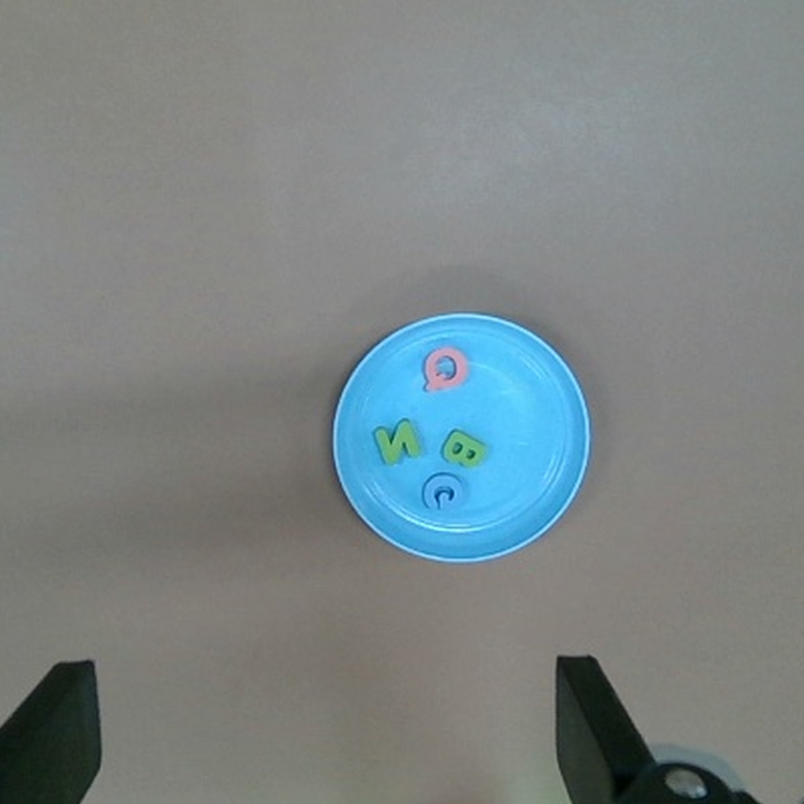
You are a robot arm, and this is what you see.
Question: Across, is the blue plate bigger than 50cm?
Answer: Nope

Question: How far away from the viewer does the blue plate sit? Tell me briefly.
Answer: 62.1cm from the camera.

